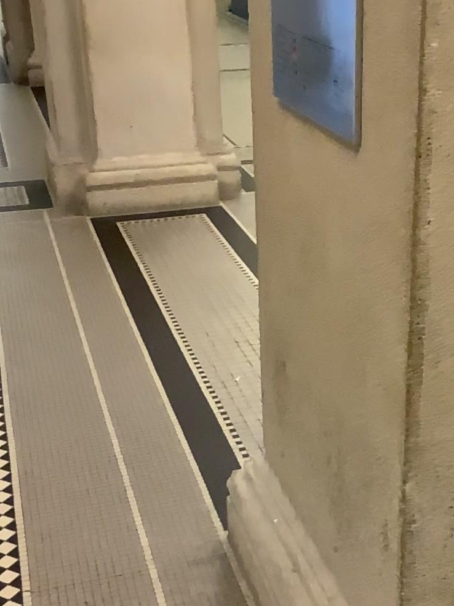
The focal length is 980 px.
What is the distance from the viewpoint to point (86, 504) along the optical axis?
2.74 m

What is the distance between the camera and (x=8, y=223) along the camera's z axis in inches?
201

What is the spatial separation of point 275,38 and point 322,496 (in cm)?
90

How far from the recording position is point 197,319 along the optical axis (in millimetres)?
3877

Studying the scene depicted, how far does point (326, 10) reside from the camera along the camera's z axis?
1526mm

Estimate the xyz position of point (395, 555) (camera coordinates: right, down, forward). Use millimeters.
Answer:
(281, 421, 1604)

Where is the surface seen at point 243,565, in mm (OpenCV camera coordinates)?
(40, 646, 2402)

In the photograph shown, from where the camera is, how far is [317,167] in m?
1.71

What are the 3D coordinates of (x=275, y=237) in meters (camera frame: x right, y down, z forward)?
(0.10, -0.14, 2.09)

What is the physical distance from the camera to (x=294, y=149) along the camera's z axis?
1855 millimetres

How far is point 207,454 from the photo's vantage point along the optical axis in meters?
2.96

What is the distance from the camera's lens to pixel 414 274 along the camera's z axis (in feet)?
4.62

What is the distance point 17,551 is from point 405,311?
150 cm

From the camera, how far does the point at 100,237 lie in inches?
191
